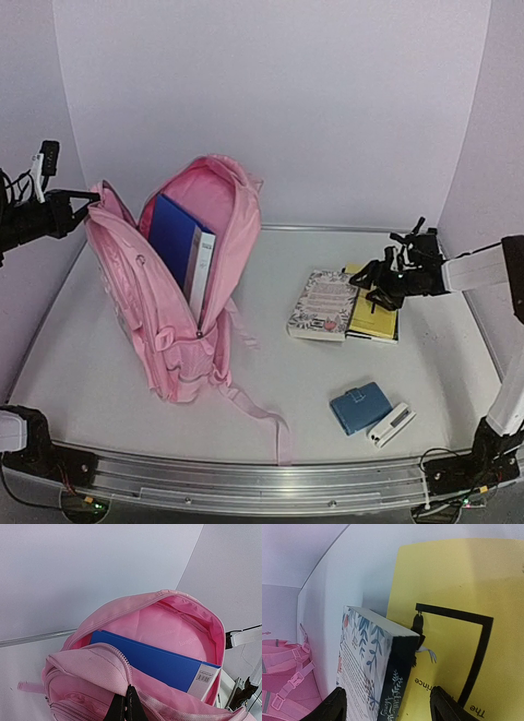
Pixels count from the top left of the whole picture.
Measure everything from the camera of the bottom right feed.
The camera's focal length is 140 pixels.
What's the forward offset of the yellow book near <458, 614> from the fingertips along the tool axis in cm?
2.0
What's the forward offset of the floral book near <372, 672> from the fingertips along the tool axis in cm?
1.3
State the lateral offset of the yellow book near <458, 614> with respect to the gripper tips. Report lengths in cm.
right 4.5
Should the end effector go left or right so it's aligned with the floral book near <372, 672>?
left
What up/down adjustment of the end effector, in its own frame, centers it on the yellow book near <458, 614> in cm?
up 5.3
